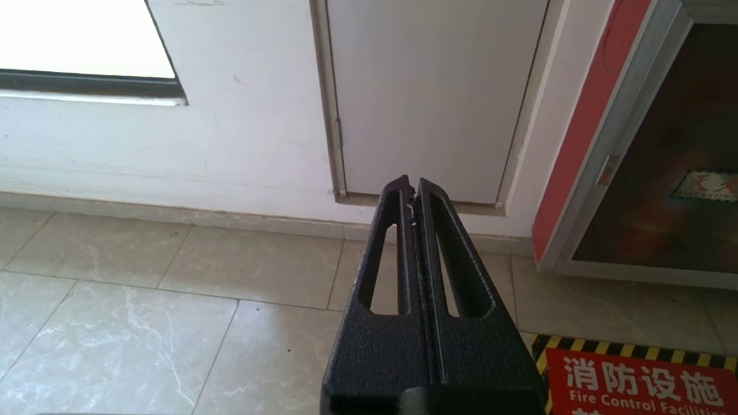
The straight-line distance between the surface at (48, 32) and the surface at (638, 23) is 141cm.
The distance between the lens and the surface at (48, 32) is 113cm.
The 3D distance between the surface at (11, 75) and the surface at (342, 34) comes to 104cm.
